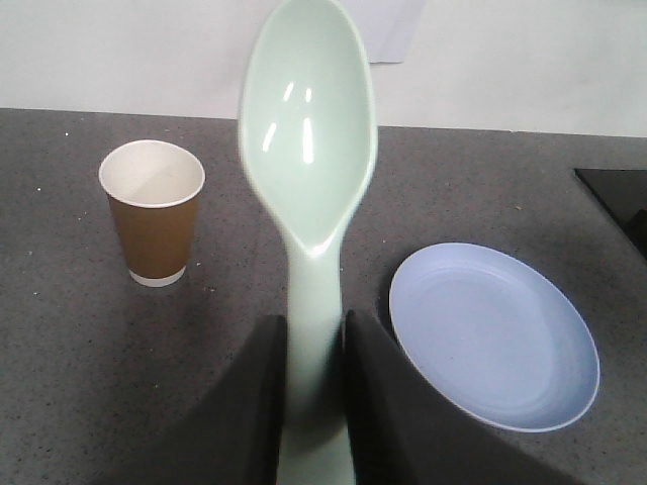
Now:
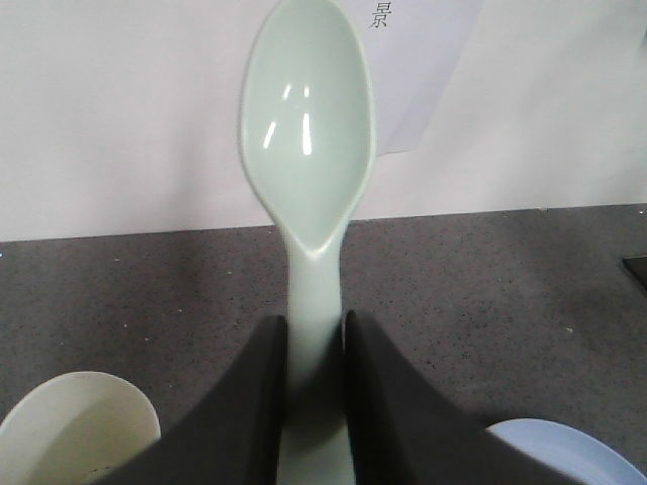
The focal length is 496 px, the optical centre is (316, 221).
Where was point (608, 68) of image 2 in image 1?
[557, 0]
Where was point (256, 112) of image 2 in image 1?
moved
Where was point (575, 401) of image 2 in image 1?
[515, 252]
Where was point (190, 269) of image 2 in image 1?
[222, 145]
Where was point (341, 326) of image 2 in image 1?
on the gripper
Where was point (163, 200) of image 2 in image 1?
[204, 91]
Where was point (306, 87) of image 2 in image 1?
moved
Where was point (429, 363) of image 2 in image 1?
[401, 218]
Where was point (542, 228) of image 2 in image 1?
[511, 145]
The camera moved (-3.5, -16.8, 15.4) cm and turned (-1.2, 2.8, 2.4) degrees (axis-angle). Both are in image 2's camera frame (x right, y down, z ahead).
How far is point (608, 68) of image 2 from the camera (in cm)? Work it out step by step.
Same point in image 1: (557, 0)
Lens distortion: small
Without the rotation = (557, 0) rotated by (1.2, -2.8, -2.4) degrees = (520, -17)
Disparity in x = 520 - 608 = -88 px
Pixels from centre = 520 - 316 = 204 px
Depth = (focal length * move right - pixels from centre * move ahead) / disparity = (496 * (-3.5) - 204 * 15.4) / (-88) = (-1736 - 3141.6) / (-88) = -4877.6 / (-88) = 55.4 cm
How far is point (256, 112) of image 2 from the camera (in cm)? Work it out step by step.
Same point in image 1: it moved, so can't triangulate
Depth by eye ≈ 12.9 cm
